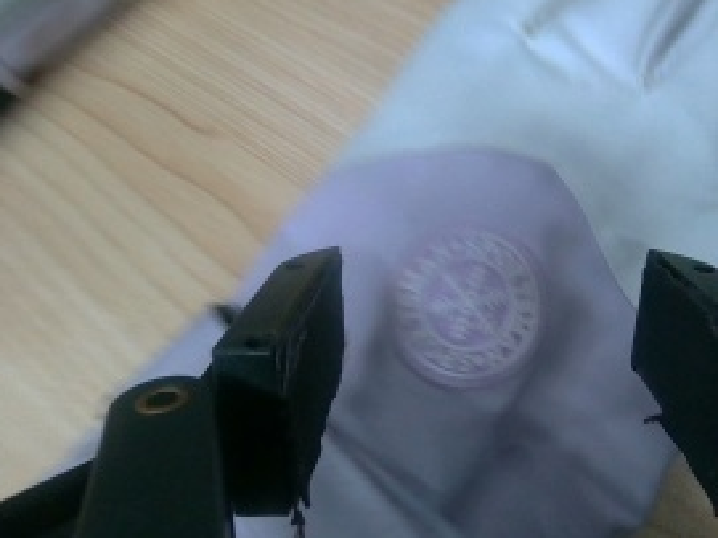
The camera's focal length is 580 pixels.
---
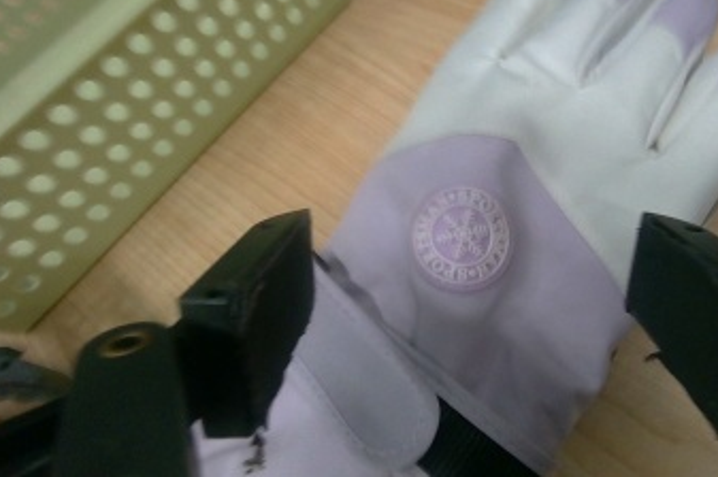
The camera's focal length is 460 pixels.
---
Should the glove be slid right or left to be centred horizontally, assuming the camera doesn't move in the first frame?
left
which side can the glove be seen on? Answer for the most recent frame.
right
